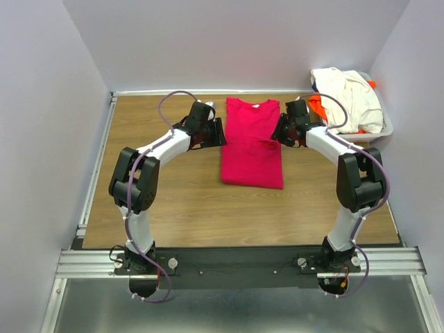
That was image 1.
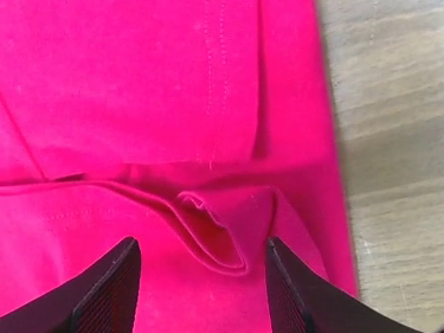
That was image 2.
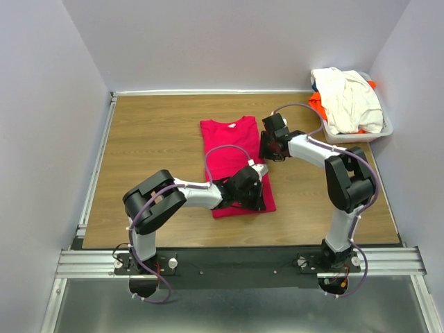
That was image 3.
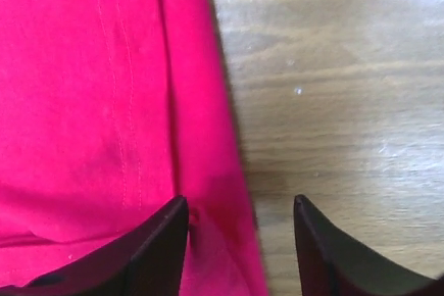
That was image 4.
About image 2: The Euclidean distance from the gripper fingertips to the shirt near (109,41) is 11.3cm.
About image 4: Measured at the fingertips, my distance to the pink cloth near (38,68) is 9.6cm.
